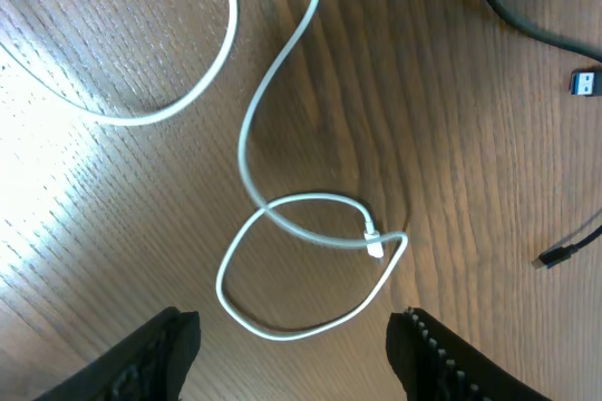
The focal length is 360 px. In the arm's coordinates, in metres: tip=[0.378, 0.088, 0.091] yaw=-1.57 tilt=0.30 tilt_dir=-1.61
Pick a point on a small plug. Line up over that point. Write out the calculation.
Small plug: pixel (549, 258)
Going straight down, the gripper lands at: (232, 180)
Gap right in the picture ≈ 0.237 m
Gap up in the picture ≈ -0.091 m
Picture right, in the arm's axes = (cos(yaw), sin(yaw)) = (cos(-1.57), sin(-1.57)) = (0.001, -1.000)
Picture up, in the arm's axes = (-sin(yaw), cos(yaw)) = (1.000, 0.001)
Move = gap right * picture right + gap up * picture up = 0.237 * (0.001, -1.000) + (-0.091) * (1.000, 0.001) = (-0.091, -0.237) m
Target = tip + move = (0.378, 0.088) + (-0.091, -0.237) = (0.287, -0.149) m
Distance to move = sqrt((-0.091)^2 + (-0.237)^2) = 0.254 m
Lined up to begin with (within 0.02 m)? 0.254 >= 0.02, so no
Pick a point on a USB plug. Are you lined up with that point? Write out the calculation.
USB plug: pixel (599, 82)
Going straight down, the gripper lands at: (232, 180)
Gap right in the picture ≈ 0.216 m
Gap up in the picture ≈ 0.041 m
Picture right, in the arm's axes = (cos(yaw), sin(yaw)) = (cos(-1.57), sin(-1.57)) = (0.001, -1.000)
Picture up, in the arm's axes = (-sin(yaw), cos(yaw)) = (1.000, 0.001)
Move = gap right * picture right + gap up * picture up = 0.216 * (0.001, -1.000) + 0.041 * (1.000, 0.001) = (0.041, -0.216) m
Target = tip + move = (0.378, 0.088) + (0.041, -0.216) = (0.419, -0.128) m
Distance to move = sqrt(0.041^2 + (-0.216)^2) = 0.220 m
Lined up (within 0.02 m)? 0.220 >= 0.02, so no
